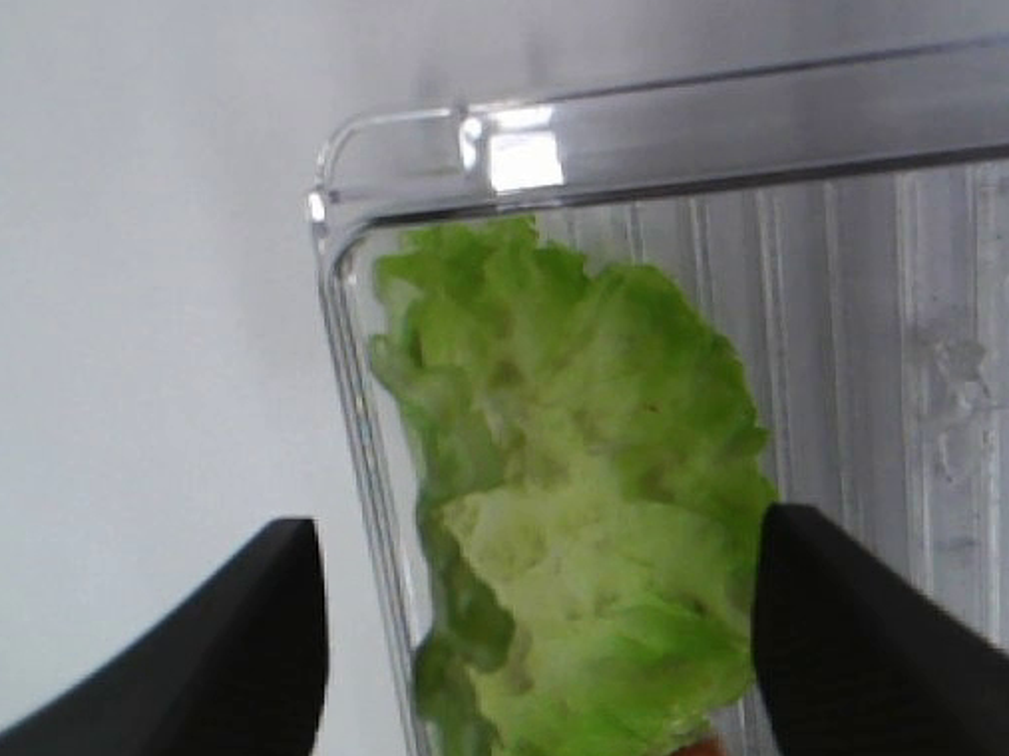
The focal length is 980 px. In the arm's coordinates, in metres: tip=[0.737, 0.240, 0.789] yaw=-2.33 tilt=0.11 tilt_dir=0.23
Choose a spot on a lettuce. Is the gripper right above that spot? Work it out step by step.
Lettuce: at (586, 436)
Spot straight below the gripper: (551, 438)
Gap right in the picture ≈ 0.006 m
Gap up in the picture ≈ 0.000 m
Picture right, in the arm's axes = (cos(yaw), sin(yaw)) = (cos(-2.33), sin(-2.33)) = (-0.688, -0.725)
Picture up, in the arm's axes = (-sin(yaw), cos(yaw)) = (0.725, -0.688)
Move = gap right · picture right + gap up · picture up = 0.006 · (-0.688, -0.725) + 0.000 · (0.725, -0.688) = (-0.004, -0.004) m
Target = tip + move = (0.737, 0.240) + (-0.004, -0.004) = (0.733, 0.236) m
Distance to move = √((-0.004)² + (-0.004)²) = 0.006 m
Lined up (within 0.02 m)? 0.006 < 0.02, so yes
